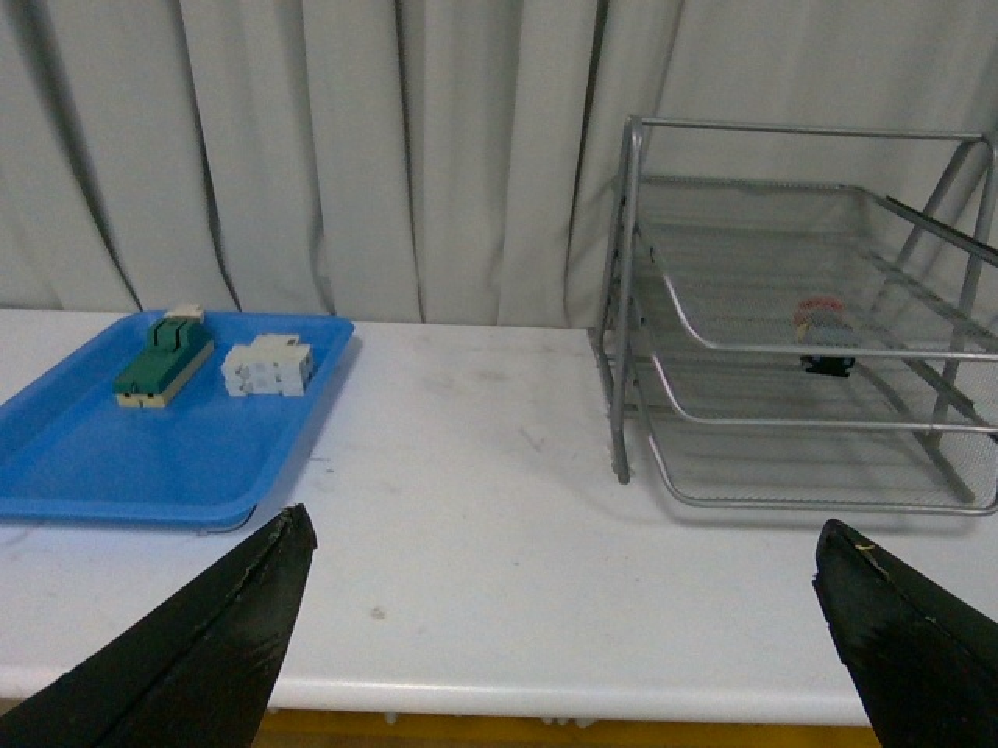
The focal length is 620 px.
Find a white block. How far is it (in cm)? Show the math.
Location: (268, 368)
Edge pixels: (222, 365), (314, 365)
Span in pixels = 314 − 222 = 92 px
Physical span ≈ 8.5 cm
Distance from the camera = focal length × physical span / span in pixels = 620 × 8.5 / 92 = 57.3 cm
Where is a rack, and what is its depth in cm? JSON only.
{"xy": [780, 466], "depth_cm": 52.9}
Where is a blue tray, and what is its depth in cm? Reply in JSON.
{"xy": [94, 452], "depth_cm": 52.6}
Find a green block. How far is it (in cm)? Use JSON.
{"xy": [161, 363], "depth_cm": 59.7}
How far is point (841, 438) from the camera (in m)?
0.563
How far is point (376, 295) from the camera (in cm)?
72.0
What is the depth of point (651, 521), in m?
0.470
